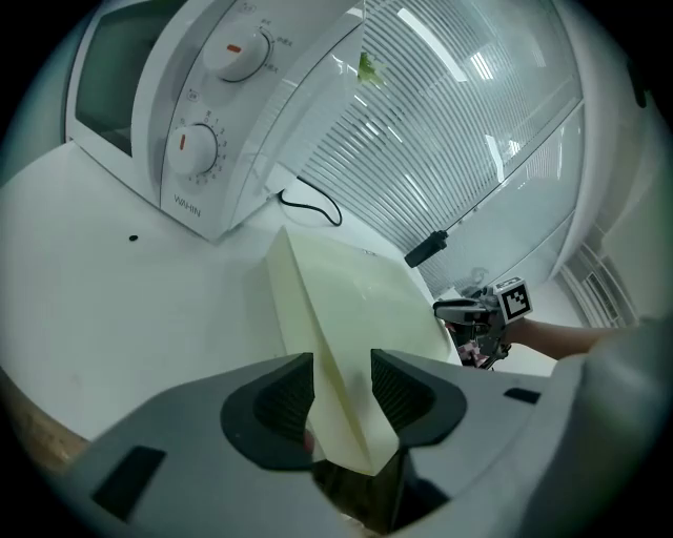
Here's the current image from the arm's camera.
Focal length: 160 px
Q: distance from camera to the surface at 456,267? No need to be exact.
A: 0.92 meters
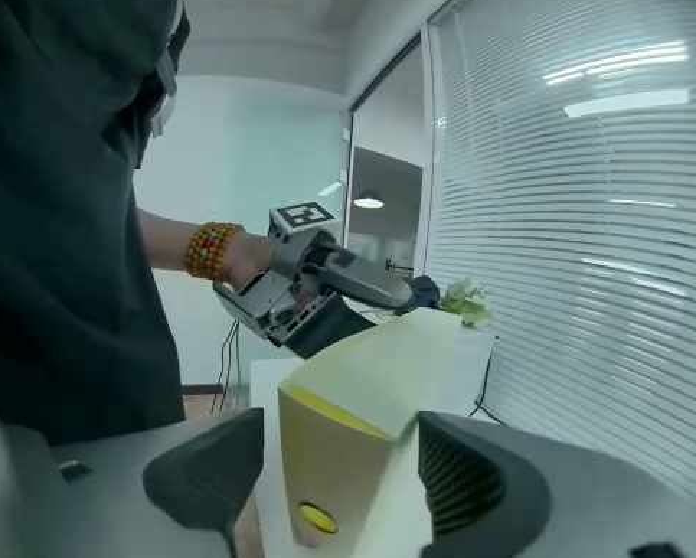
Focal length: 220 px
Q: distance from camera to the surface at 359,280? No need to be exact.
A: 0.19 meters
